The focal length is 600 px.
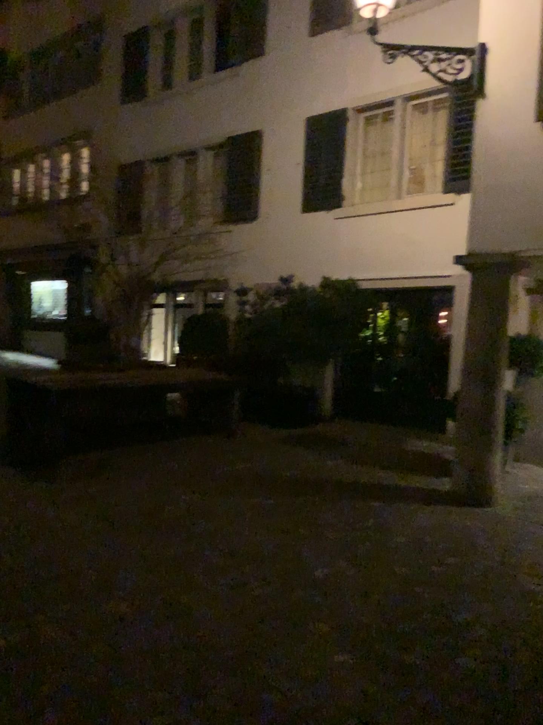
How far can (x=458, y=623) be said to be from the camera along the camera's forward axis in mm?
3141

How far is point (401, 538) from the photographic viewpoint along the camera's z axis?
436cm

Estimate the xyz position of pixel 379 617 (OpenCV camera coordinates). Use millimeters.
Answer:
(575, 1391, 3164)

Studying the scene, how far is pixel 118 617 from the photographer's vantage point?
2.93 meters

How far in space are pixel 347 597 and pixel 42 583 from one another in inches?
66.1

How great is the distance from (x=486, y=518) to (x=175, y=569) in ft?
9.04

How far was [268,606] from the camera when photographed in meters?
3.22

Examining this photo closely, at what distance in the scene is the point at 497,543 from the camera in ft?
14.3

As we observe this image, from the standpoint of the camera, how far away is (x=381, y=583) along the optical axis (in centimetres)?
358

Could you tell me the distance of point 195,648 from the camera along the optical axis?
2719 mm

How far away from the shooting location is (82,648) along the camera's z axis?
8.65 feet

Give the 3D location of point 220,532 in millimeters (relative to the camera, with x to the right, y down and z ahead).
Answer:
(-353, 1261, 4238)

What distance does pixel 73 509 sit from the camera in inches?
174

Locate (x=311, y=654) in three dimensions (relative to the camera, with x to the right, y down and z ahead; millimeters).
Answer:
(190, 1393, 2779)
